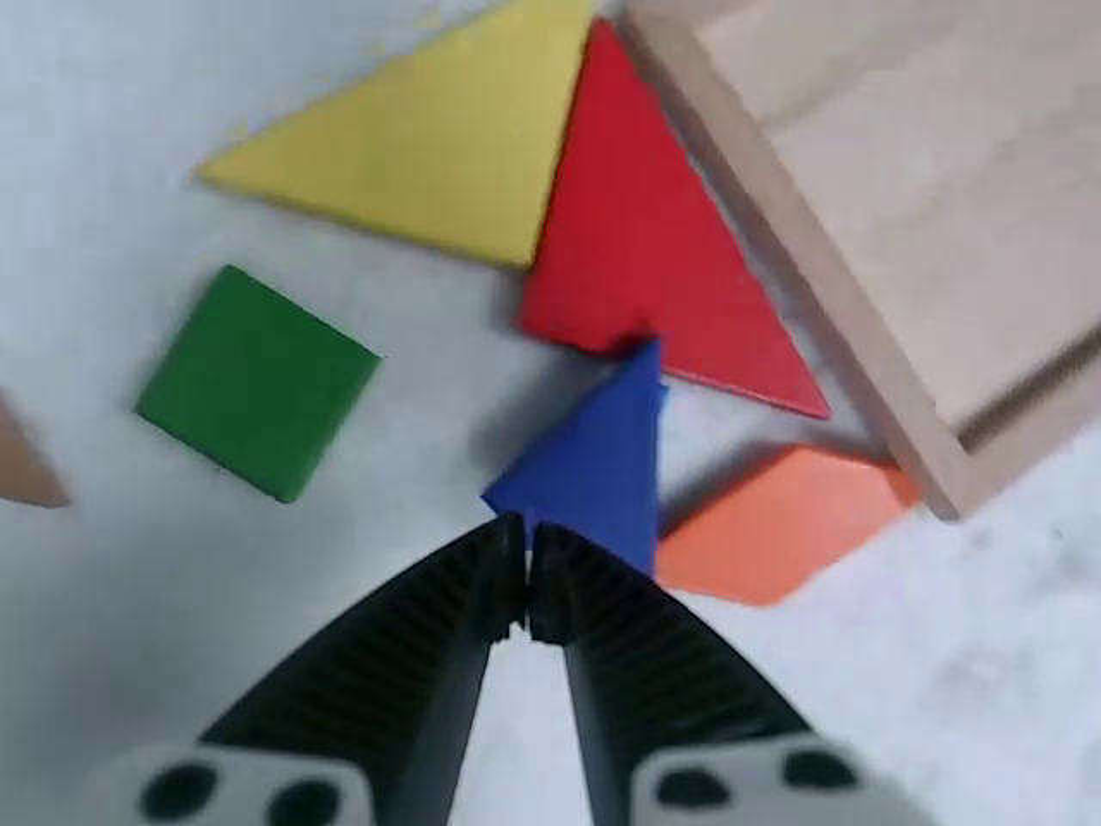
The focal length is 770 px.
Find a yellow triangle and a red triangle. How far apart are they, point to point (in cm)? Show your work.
Yellow triangle: at (439, 129), depth ≈ 15.8 cm
Red triangle: at (645, 277), depth ≈ 16.3 cm
Difference in the image plane ≈ 5.1 cm
Depth difference = 16.3 - 15.8 = 0.5 cm
Distance = √(difference in the image plane² + depth difference²) = √(5.1² + 0.5²) = 5.1 cm
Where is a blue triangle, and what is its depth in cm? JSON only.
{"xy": [594, 462], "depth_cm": 15.3}
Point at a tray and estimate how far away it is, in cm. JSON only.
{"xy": [812, 258], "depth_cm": 16.8}
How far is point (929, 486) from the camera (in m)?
0.168
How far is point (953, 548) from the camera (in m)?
0.173
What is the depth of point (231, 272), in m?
0.154
